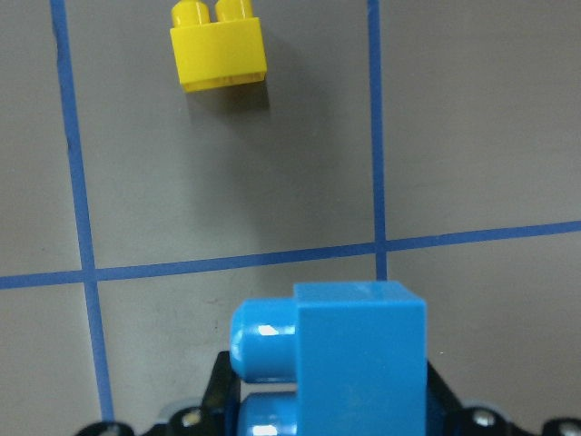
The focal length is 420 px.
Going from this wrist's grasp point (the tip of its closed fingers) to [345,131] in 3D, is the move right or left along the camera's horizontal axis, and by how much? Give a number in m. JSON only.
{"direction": "right", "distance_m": 0.036}

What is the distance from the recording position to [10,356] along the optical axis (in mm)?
374

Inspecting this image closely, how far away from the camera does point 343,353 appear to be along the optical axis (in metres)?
0.127

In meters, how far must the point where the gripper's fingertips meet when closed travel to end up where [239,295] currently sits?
0.240

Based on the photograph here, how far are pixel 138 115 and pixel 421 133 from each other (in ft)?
0.840

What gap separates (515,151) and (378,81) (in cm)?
15.2

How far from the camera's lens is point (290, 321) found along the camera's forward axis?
0.135 meters

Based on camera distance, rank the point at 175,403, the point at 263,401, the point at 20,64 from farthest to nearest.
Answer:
the point at 175,403 > the point at 20,64 > the point at 263,401

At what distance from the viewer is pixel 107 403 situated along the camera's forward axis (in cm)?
38.9

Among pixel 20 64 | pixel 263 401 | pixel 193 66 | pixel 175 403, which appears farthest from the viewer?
pixel 175 403

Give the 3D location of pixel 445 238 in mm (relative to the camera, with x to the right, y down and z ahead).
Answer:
(147, 18, 408)

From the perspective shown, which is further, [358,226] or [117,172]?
[358,226]

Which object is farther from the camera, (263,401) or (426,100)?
(426,100)

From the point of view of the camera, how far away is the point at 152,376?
0.391 m

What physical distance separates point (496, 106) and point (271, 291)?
0.275 metres

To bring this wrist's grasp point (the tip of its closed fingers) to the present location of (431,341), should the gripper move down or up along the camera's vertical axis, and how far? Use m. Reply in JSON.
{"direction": "down", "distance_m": 0.064}

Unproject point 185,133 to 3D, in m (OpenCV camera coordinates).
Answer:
(-0.094, -0.076, 0.369)

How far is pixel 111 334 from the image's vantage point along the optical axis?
381 millimetres

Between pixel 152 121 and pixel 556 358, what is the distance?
1.541ft

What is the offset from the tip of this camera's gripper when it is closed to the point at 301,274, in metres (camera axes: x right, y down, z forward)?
(-0.004, -0.006, 0.237)

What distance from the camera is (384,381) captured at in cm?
12.6

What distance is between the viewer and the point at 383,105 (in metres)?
0.388

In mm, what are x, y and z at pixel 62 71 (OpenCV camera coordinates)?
(-192, -124, 350)

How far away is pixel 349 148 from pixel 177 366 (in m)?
0.258

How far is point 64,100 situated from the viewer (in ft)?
1.155

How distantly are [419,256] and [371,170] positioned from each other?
3.82 inches

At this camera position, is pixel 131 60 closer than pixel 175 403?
Yes
